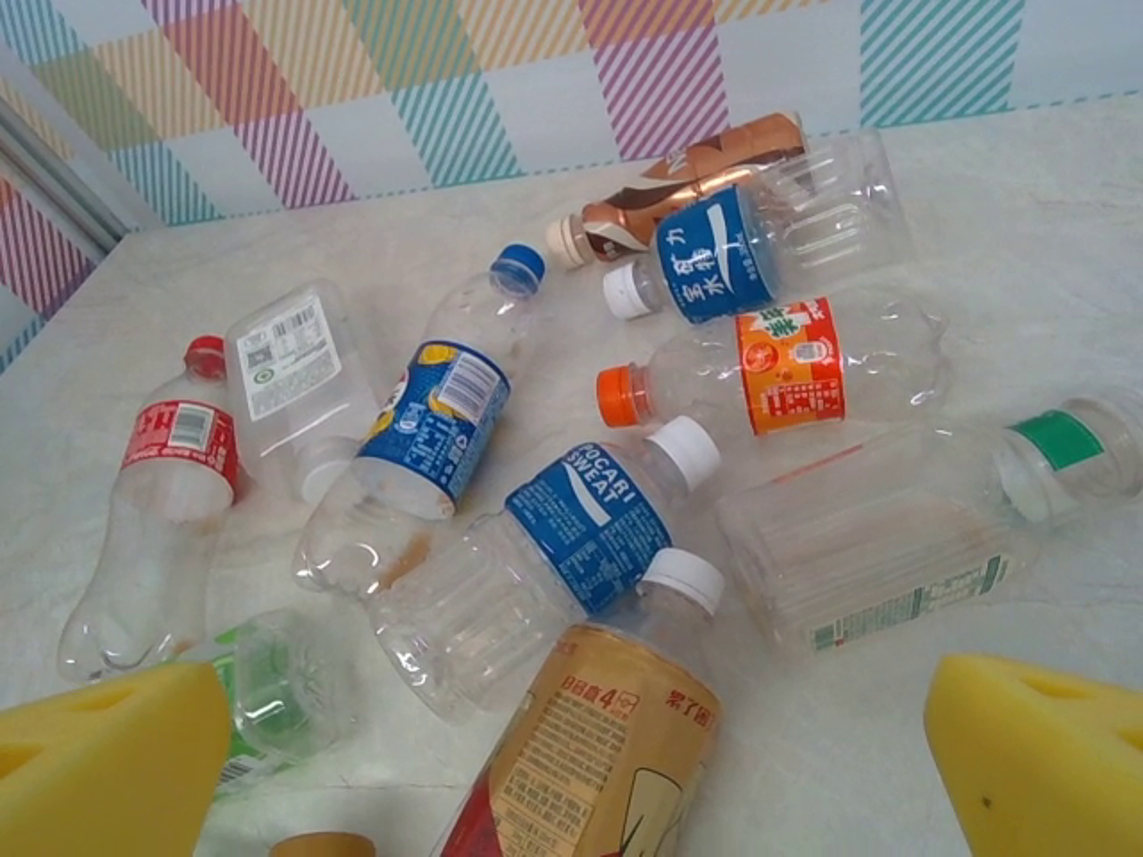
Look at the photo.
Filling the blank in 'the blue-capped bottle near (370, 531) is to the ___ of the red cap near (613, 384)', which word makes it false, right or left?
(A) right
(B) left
A
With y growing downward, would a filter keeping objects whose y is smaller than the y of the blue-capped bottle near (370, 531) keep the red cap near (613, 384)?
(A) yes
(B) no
A
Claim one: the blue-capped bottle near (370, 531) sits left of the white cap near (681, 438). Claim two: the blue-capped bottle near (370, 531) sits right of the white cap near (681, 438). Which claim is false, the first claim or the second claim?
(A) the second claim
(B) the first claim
A
